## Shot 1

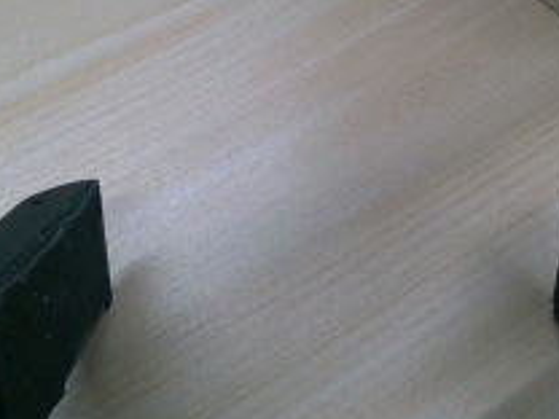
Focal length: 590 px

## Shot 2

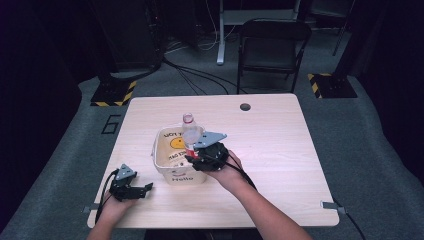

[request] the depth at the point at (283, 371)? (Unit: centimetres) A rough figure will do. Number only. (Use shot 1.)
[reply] 11
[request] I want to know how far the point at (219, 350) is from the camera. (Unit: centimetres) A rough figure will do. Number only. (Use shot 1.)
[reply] 11
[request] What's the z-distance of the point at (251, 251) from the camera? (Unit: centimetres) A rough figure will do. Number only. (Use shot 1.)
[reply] 12
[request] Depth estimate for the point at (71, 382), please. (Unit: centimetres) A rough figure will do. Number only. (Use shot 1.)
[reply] 10
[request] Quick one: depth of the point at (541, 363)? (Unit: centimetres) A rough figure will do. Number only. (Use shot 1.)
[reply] 11
